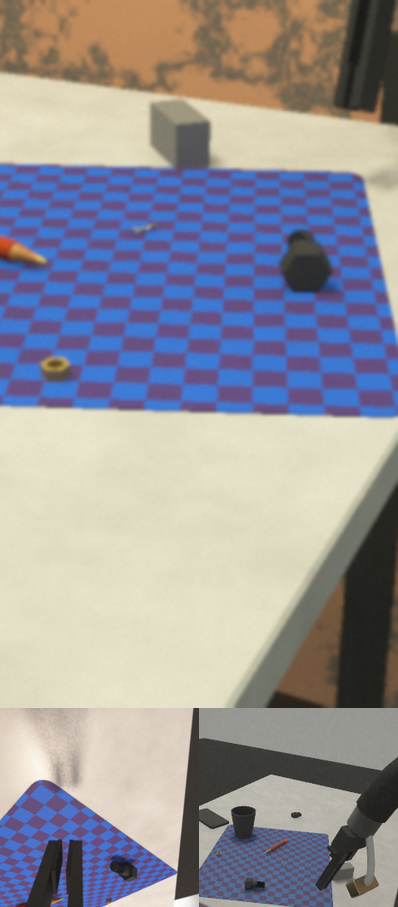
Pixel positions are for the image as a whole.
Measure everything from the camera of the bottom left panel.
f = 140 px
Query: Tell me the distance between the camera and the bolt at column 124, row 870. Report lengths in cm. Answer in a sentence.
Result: The distance between the lens and the bolt at column 124, row 870 is 22.6 cm.
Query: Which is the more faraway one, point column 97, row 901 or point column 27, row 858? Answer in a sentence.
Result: Depth comparison of point column 97, row 901 and point column 27, row 858: the farther is point column 97, row 901.
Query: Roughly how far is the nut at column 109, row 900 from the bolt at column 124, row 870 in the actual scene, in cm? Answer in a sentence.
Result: The vector from the nut at column 109, row 900 to the bolt at column 124, row 870 has a length of 17.8 cm.
